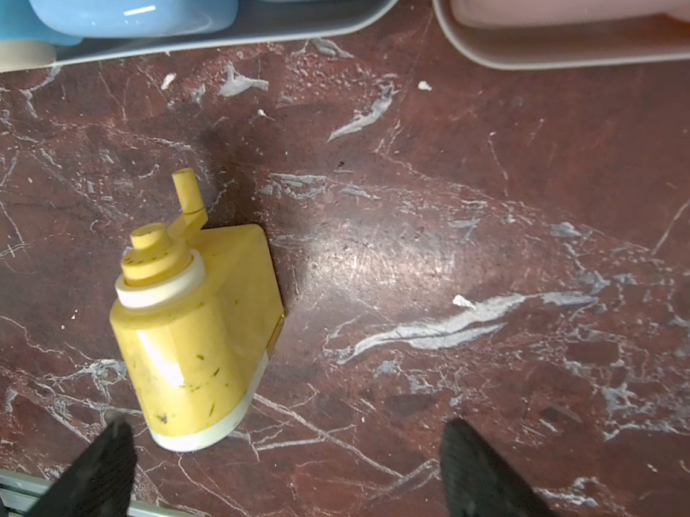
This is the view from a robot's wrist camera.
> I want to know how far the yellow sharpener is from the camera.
153 mm.
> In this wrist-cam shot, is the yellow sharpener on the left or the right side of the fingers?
That's left.
